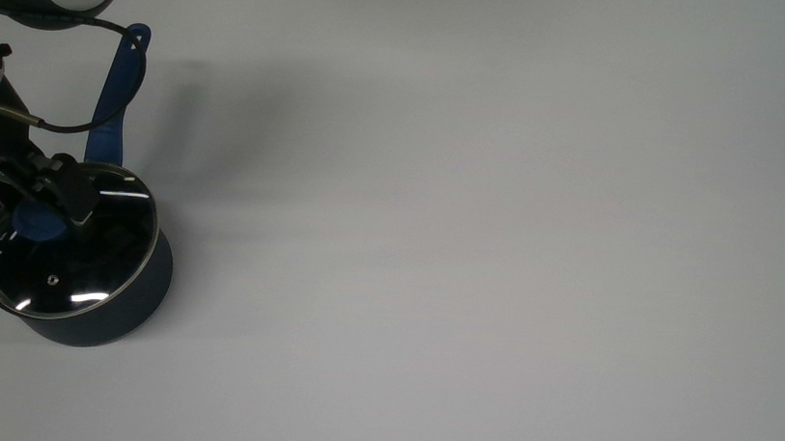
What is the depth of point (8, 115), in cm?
67.2
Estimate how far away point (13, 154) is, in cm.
68.7
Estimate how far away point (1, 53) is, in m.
0.65
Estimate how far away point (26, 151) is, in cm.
69.6
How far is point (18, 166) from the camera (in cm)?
69.9
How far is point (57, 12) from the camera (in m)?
0.57
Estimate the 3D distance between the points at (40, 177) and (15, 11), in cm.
20.5
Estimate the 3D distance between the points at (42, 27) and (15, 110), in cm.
12.5
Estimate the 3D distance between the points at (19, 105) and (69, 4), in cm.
16.5
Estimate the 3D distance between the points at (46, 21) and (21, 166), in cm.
17.0
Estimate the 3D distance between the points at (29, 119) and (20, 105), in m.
0.01
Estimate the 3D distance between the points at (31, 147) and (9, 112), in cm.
3.7
